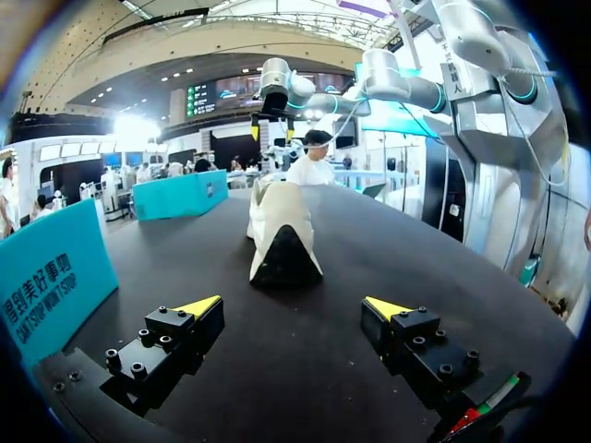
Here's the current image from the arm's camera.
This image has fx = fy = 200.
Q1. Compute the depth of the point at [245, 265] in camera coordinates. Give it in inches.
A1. 11.3 inches

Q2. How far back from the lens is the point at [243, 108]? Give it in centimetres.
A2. 493.5 centimetres

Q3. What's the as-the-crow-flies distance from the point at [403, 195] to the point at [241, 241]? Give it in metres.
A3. 2.027 metres

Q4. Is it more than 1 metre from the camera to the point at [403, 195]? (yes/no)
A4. yes

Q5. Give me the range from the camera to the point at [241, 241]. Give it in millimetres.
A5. 379 millimetres

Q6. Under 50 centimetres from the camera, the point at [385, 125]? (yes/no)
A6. no

